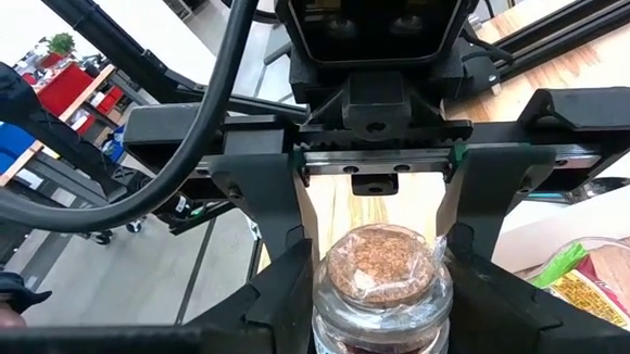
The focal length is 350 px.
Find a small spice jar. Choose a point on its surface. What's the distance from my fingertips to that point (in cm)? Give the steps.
Where the fingertips would meet: pixel (382, 257), depth ~ 10.9 cm
Small spice jar: pixel (382, 280), depth ~ 8.8 cm
Ahead = object depth - fingertip depth = 8.8 - 10.9 = -2.1 cm
Right of the fingertips ~ -0.2 cm
Down from the fingertips ~ 0.2 cm
Distance = sqrt(ahead**2 + right**2 + down**2) = sqrt((-2.1)**2 + (-0.2)**2 + 0.2**2) = 2.1 cm
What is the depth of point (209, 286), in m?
2.02
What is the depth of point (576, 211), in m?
0.27
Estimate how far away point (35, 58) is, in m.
3.09
